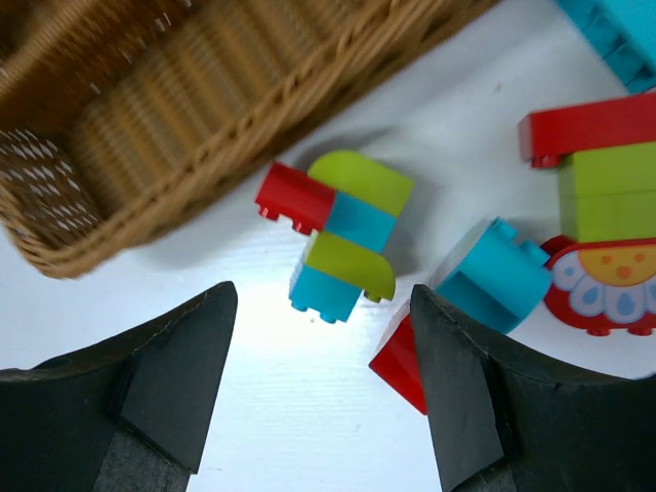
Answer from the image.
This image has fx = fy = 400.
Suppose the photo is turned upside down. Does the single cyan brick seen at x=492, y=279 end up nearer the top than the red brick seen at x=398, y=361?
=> no
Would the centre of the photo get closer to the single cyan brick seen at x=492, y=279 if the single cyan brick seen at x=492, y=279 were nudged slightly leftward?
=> yes
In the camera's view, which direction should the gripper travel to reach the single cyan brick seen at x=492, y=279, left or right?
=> right
